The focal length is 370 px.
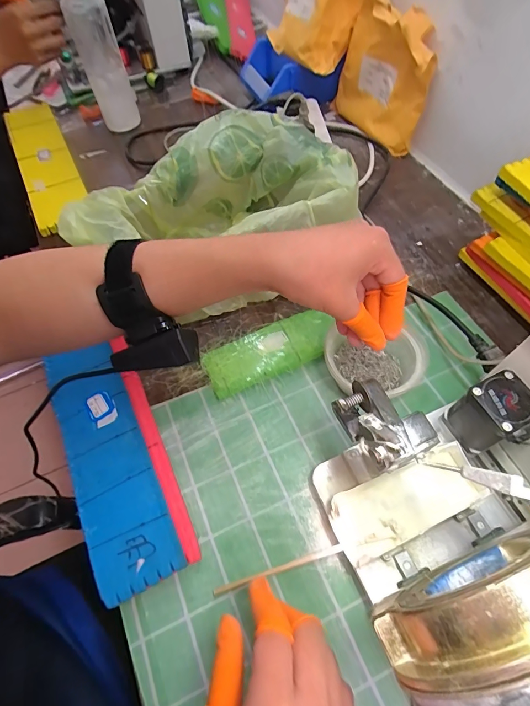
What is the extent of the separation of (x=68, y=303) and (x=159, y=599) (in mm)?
258

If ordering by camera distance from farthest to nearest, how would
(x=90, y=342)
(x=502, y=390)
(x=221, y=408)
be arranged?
(x=221, y=408)
(x=90, y=342)
(x=502, y=390)

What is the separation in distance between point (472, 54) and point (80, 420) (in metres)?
0.66

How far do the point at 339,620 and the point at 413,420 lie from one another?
183 millimetres

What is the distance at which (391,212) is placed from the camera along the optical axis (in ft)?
1.82

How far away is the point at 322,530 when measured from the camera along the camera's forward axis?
338mm

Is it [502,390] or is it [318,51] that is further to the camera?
[318,51]

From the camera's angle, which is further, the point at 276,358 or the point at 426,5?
the point at 426,5

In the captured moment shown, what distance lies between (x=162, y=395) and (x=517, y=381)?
33.8 centimetres

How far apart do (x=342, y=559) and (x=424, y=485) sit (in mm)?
98

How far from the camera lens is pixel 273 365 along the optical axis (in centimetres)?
41.7

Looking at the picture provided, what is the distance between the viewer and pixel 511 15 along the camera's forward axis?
1.412 ft

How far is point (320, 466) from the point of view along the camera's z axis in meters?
0.35

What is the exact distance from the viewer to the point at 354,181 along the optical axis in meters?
0.41

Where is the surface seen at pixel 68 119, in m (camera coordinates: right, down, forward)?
(-0.447, -0.530, 0.843)

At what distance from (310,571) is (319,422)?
136 mm

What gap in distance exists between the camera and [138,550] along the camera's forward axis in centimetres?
31.4

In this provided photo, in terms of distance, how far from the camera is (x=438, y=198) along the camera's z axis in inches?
22.62

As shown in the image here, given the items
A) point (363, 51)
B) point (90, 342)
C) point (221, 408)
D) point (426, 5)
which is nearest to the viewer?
point (90, 342)

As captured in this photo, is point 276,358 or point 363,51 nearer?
point 276,358

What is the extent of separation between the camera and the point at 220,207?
19.82 inches

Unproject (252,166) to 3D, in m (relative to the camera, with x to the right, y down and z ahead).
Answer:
(-0.016, -0.237, 0.471)

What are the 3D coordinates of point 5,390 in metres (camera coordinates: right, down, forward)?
(-0.883, 0.129, 1.264)
